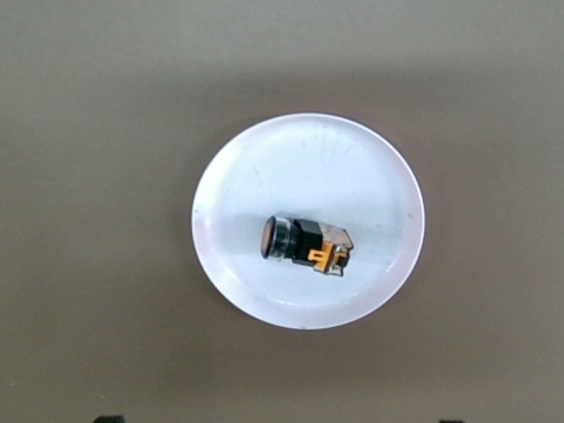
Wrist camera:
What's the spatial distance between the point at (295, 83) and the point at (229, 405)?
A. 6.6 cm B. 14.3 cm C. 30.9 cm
C. 30.9 cm

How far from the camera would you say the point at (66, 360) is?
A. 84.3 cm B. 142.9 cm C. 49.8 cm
C. 49.8 cm

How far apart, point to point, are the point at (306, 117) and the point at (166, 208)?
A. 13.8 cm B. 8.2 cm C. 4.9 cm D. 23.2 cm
A. 13.8 cm

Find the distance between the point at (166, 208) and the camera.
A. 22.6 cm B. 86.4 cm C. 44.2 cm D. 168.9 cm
C. 44.2 cm

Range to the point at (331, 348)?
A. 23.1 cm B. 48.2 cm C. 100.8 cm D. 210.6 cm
B. 48.2 cm

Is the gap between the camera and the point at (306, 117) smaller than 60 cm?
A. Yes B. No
A. Yes

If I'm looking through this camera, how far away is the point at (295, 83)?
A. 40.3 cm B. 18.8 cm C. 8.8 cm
A. 40.3 cm

